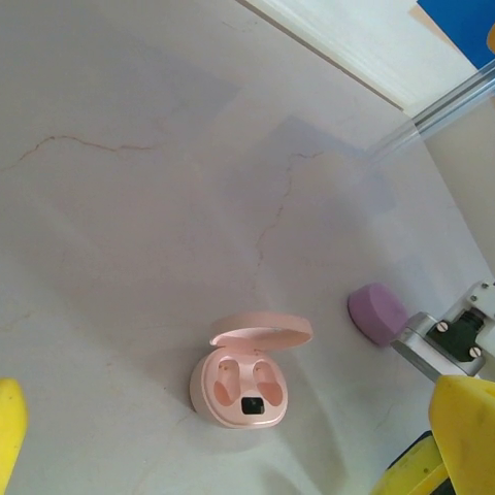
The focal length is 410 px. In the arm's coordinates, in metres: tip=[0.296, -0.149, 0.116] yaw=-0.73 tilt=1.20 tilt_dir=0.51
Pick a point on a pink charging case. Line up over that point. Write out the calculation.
Pink charging case: at (238, 391)
Where the gripper would land: (61, 458)
Offset right in the picture ≈ 0.077 m
Offset up in the picture ≈ 0.035 m
Picture right, in the arm's axes = (cos(yaw), sin(yaw)) = (cos(-0.73), sin(-0.73)) = (0.745, -0.667)
Picture up, in the arm's axes = (-sin(yaw), cos(yaw)) = (0.667, 0.745)
Move = offset right × picture right + offset up × picture up = 0.077 × (0.745, -0.667) + 0.035 × (0.667, 0.745) = (0.081, -0.025) m
New position = tip + move = (0.296, -0.149) + (0.081, -0.025) = (0.377, -0.174) m
Length of the move = √(0.081² + (-0.025)²) = 0.085 m
Lined up before the move (within 0.02 m)? 0.085 ≥ 0.02, so no
